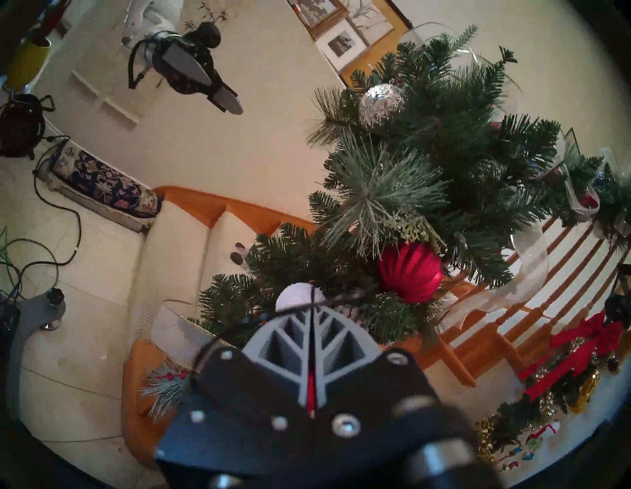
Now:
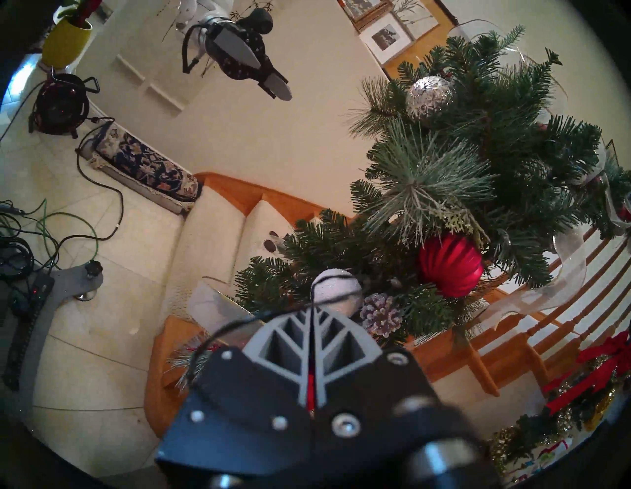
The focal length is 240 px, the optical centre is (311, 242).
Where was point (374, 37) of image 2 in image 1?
[330, 43]
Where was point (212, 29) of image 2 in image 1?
[160, 45]
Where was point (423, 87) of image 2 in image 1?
[375, 96]
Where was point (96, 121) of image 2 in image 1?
[52, 140]
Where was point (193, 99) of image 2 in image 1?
[148, 112]
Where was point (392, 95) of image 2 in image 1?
[346, 104]
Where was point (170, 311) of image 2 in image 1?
[137, 335]
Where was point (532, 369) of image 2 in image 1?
[505, 357]
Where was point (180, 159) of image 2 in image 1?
[138, 174]
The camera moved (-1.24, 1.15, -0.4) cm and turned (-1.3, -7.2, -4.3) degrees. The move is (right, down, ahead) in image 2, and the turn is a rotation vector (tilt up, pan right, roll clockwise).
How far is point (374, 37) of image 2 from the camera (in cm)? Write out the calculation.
Match in image 1: (330, 43)
Lens distortion: too large to triangulate
Estimated depth ≈ 134.0 cm
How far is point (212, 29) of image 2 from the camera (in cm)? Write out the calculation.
Match in image 1: (160, 45)
Lens distortion: too large to triangulate
Estimated depth ≈ 27.9 cm
